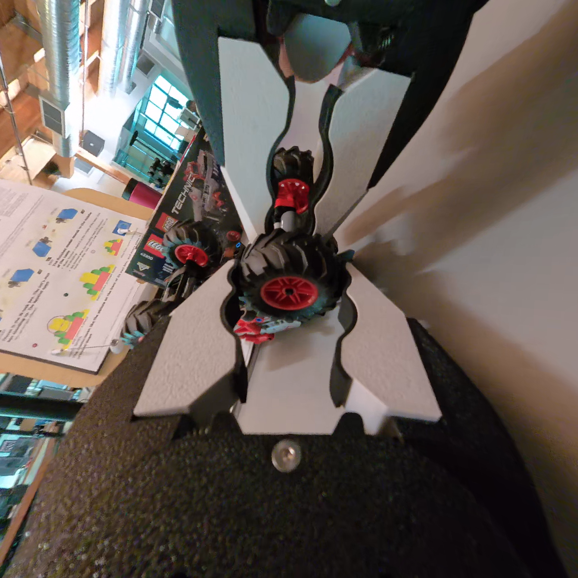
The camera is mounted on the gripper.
sensor-to-surface at <105, 325> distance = 0.40 meters.
range to the surface at <45, 123> = 4.30 meters.
the surface at <163, 166> depth (from camera) = 2.30 meters.
depth reading for the surface at <497, 356> = 0.11 meters.
